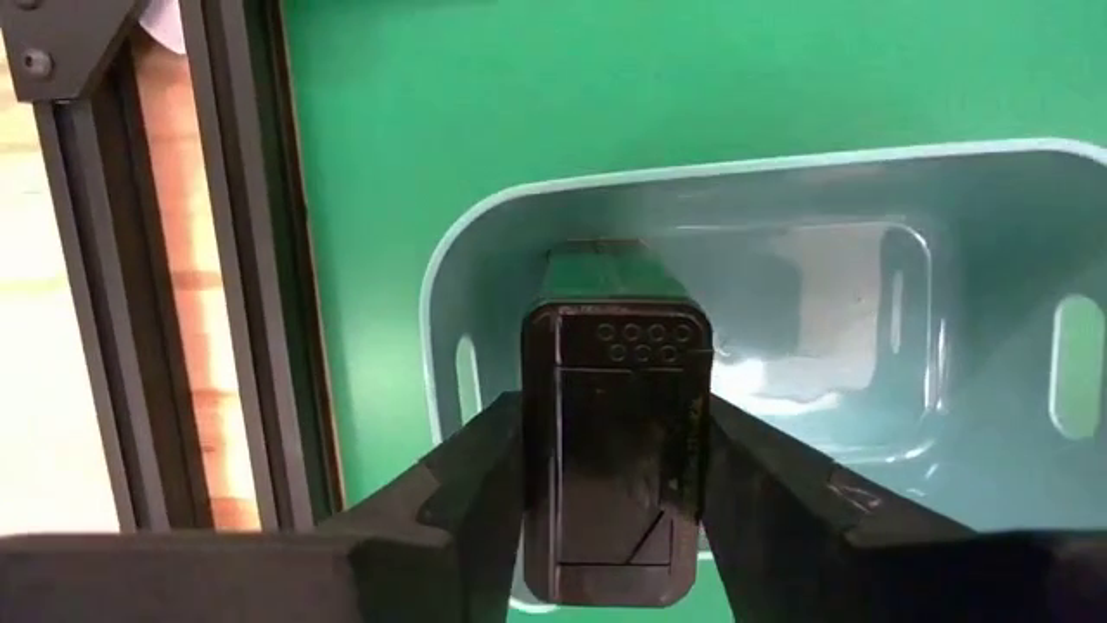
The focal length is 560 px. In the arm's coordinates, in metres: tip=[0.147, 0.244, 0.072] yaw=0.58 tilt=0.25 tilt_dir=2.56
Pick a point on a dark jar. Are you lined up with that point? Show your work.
Dark jar: at (616, 440)
Where the gripper would land: (610, 414)
Offset right in the picture ≈ 0.001 m
Offset up in the picture ≈ 0.002 m
Picture right, in the arm's axes = (cos(yaw), sin(yaw)) = (cos(0.58), sin(0.58)) = (0.836, 0.548)
Picture up, in the arm's axes = (-sin(yaw), cos(yaw)) = (-0.548, 0.836)
Move = offset right × picture right + offset up × picture up = 0.001 × (0.836, 0.548) + 0.002 × (-0.548, 0.836) = (0.000, 0.002) m
New position = tip + move = (0.147, 0.244) + (0.000, 0.002) = (0.147, 0.246) m
Length of the move = √(0.000² + 0.002²) = 0.002 m
Lined up (within 0.02 m)? 0.002 < 0.02, so yes
